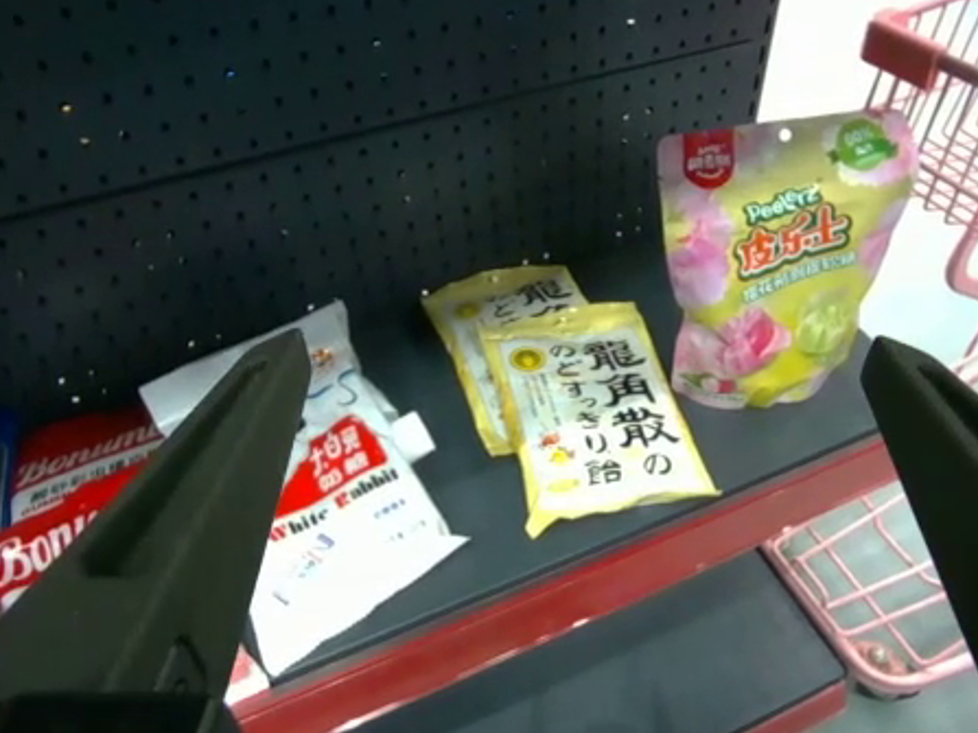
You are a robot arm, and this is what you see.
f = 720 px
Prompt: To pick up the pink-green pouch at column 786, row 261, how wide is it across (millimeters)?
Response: 156mm

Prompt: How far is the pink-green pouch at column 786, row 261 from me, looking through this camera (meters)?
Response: 0.483m

